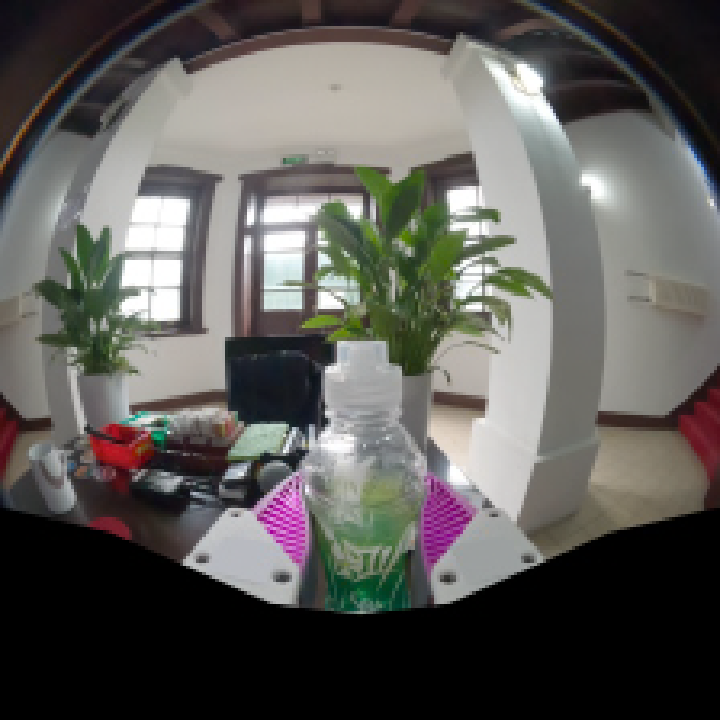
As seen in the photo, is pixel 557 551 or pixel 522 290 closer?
pixel 522 290

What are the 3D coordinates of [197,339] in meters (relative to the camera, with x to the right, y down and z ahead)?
(-2.001, -0.235, 3.004)

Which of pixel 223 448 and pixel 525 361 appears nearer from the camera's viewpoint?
pixel 223 448

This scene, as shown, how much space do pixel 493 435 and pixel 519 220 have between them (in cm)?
99.8

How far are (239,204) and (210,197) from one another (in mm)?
431

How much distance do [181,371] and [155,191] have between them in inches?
94.23

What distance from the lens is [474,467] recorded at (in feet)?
4.55

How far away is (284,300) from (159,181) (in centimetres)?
250.1

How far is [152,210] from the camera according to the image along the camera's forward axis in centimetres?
236.3

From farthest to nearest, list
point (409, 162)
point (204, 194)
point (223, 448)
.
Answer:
point (409, 162) > point (204, 194) > point (223, 448)

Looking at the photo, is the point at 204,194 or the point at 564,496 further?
the point at 204,194

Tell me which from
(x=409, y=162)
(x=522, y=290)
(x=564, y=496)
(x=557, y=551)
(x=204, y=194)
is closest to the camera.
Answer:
(x=522, y=290)

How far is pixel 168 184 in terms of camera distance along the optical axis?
240.5 centimetres

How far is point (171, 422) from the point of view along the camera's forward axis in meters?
0.45

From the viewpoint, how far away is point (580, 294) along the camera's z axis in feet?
2.73

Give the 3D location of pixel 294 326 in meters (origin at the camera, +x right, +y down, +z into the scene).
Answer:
(-0.871, -0.413, 3.530)

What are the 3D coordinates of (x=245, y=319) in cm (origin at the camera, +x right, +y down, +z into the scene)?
(-142.2, -47.3, 322.4)

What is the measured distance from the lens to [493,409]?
127.9 centimetres

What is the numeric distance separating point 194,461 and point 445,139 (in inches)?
153.03

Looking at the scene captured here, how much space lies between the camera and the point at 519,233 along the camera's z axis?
95.4cm

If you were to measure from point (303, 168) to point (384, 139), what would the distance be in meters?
1.09

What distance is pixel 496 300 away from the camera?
0.46 metres

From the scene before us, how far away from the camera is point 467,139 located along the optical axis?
2469 millimetres
